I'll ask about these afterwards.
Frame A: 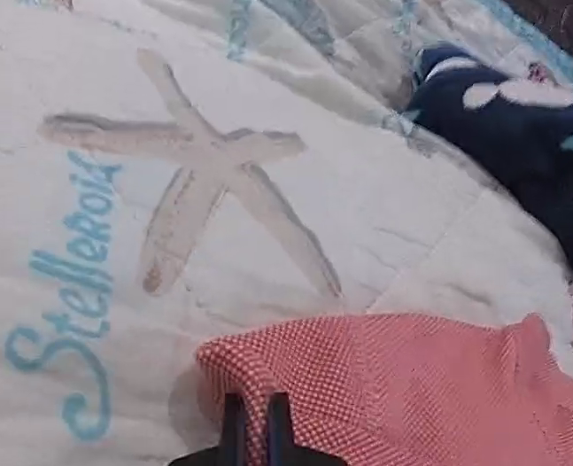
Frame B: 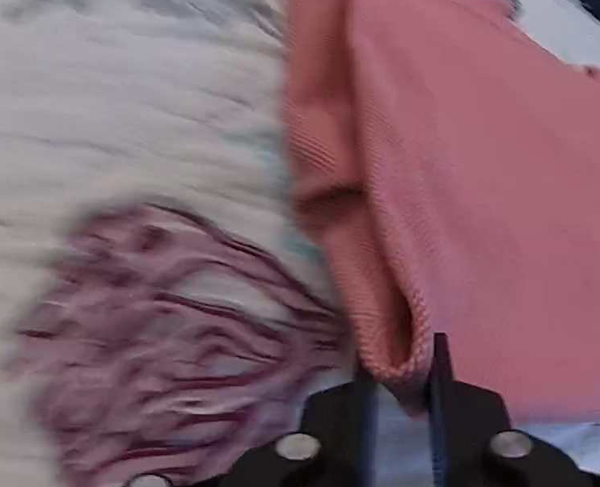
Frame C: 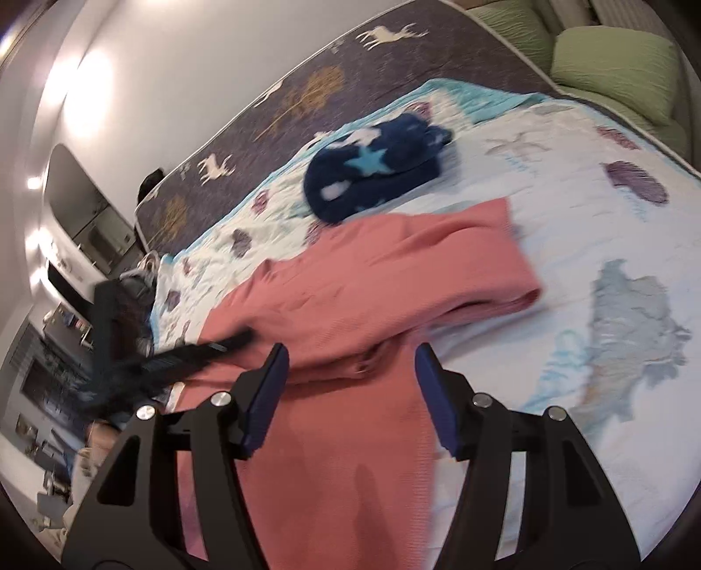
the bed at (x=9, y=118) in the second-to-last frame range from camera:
16 centimetres
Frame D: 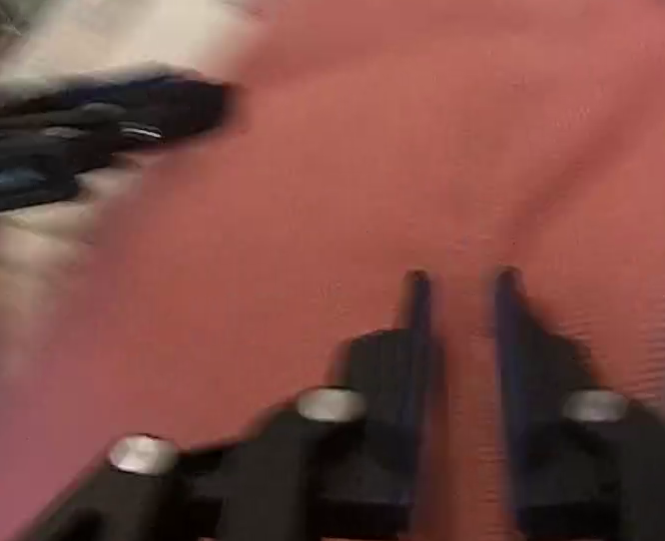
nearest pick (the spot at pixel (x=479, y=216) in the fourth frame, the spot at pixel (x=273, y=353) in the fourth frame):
The spot at pixel (x=479, y=216) in the fourth frame
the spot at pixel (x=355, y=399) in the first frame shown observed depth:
14 centimetres
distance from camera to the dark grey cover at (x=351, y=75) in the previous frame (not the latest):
80 centimetres
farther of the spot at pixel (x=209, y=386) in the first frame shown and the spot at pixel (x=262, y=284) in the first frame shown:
The spot at pixel (x=262, y=284) in the first frame shown
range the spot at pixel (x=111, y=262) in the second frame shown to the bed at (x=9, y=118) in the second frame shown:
7 centimetres
